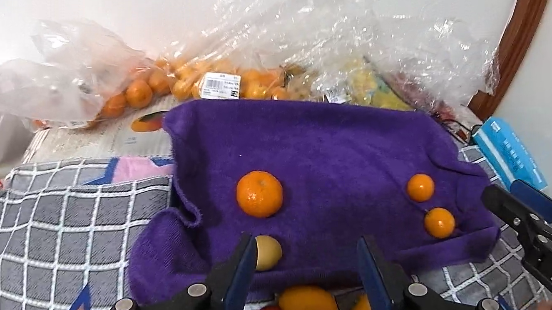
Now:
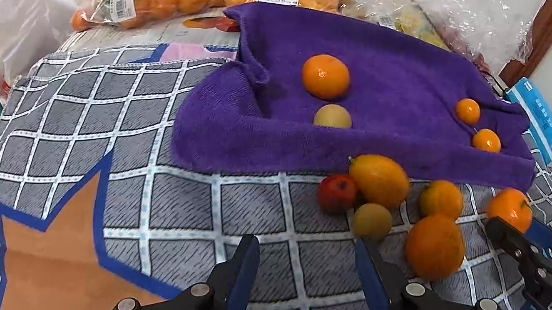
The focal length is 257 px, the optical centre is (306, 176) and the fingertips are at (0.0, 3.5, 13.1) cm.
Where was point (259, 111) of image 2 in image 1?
[195, 255]
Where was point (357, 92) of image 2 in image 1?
[296, 200]
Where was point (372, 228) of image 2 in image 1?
out of view
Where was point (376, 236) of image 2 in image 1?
out of view
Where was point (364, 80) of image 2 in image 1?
[304, 181]
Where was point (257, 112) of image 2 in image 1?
[192, 259]
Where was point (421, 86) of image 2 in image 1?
[372, 167]
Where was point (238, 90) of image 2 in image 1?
[173, 242]
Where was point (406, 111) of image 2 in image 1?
[350, 210]
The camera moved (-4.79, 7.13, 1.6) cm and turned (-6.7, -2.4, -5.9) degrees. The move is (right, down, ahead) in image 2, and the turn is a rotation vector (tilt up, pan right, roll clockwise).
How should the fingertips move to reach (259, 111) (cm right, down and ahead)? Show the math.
Same point in image 1: (195, 255)
Lens distortion: too large to triangulate
Depth ≈ 16.4 cm
Right of the camera ≈ -3.1 cm
Down from the camera ≈ -4.3 cm
Offset = (right, down, depth) - fingertips = (-3.1, -4.3, 16.4) - (0.0, 3.5, 13.1) = (-3.1, -7.8, 3.3) cm
If I closed now, would that point be between the fingertips? no
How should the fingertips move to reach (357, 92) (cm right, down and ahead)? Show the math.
Same point in image 1: (296, 200)
Lens distortion: small
Without the rotation = (296, 200) rotated by (6.7, 2.4, 5.9) degrees = (306, 169)
Shift in y = 169 - 92 = 77 px
Pixels from centre = 169 - 176 = -7 px
Depth = (focal length × move down - pixels from centre × move ahead) / shift = (257 × 7.13 - (-7) × 1.6) / 77 = (1832.41 - (-11.2)) / 77 = 1843.61 / 77 = 23.9 cm
Right of the camera ≈ 5.0 cm
Down from the camera ≈ -8.2 cm
Offset = (right, down, depth) - fingertips = (5.0, -8.2, 23.9) - (0.0, 3.5, 13.1) = (5.0, -11.7, 10.8) cm
If I closed now, would that point be between the fingertips? no
